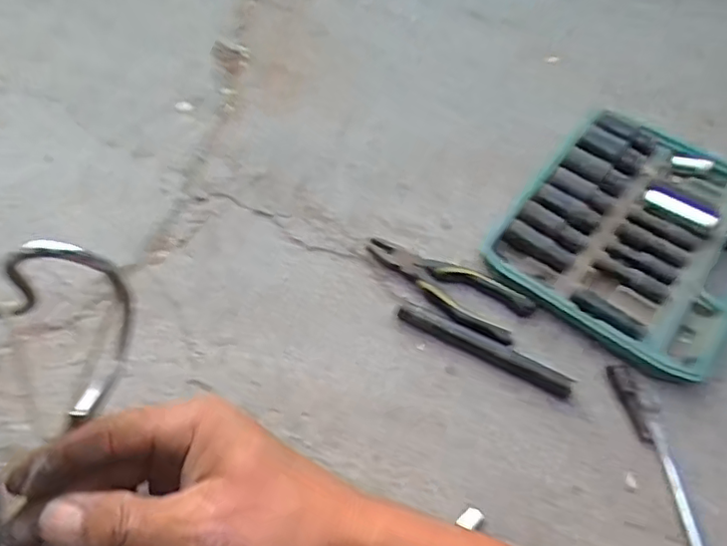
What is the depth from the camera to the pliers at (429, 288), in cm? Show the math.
Opposite edges: (368, 239), (524, 317)
Actual span parallel to the image plane: about 19.4 cm
Apparent span = sqrt((524 - 368)^2 + (317 - 239)^2) = 174 px
Focal length: about 590 px
Depth = focal length * actual span / apparent span = 590 * 19.4 / 174 = 65.8 cm
